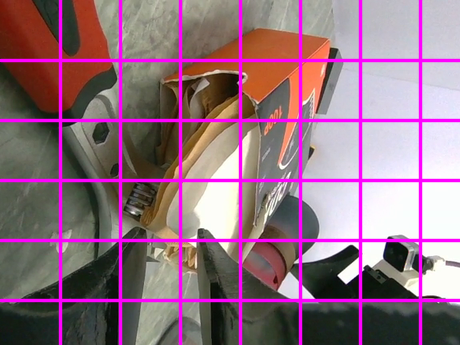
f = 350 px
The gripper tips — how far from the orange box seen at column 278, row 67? 0.103 m.
